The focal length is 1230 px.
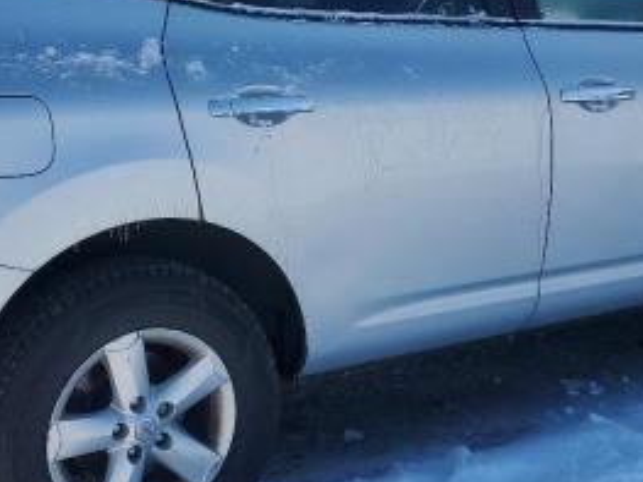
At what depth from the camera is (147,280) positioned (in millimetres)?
2777

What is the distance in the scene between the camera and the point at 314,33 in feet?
9.93

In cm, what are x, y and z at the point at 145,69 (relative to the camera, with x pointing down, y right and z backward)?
(-39, -40, -275)

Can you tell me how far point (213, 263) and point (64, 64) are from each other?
642 mm

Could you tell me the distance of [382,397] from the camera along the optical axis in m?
4.04

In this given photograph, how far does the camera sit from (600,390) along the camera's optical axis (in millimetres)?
4028

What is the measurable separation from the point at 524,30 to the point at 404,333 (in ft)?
2.93

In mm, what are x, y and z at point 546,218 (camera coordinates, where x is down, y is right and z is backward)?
(-63, 615, -3413)

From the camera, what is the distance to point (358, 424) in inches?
151

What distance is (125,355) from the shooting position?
2.77 meters

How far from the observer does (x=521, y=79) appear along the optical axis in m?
3.31

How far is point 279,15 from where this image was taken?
3.00 meters

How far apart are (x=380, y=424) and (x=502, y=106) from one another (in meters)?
1.11

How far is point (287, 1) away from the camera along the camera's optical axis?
304 cm

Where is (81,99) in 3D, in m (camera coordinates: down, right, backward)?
(-0.31, -0.52, -2.65)

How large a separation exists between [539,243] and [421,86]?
600 millimetres

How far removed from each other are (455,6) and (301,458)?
1.35 m

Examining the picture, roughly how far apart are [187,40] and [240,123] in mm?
231
